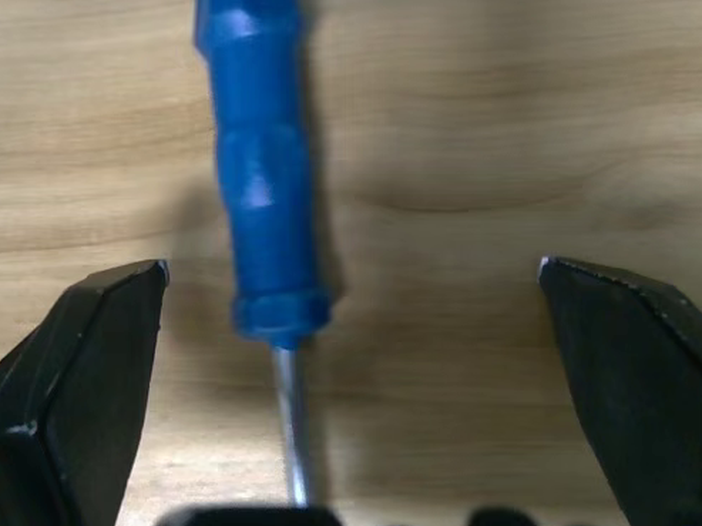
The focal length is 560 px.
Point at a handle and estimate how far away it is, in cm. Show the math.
Position in the image: (259, 158)
Edges: (216, 121), (305, 112)
Span in the image = √((305 - 216)² + (121 - 112)²) = 89 px
Actual span ≈ 1.7 cm
Distance = focal length · actual span / span in the image = 560 · 1.7 / 89 = 10.7 cm
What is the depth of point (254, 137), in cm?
10.5
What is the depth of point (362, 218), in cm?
11.5
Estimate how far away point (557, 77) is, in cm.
11.4
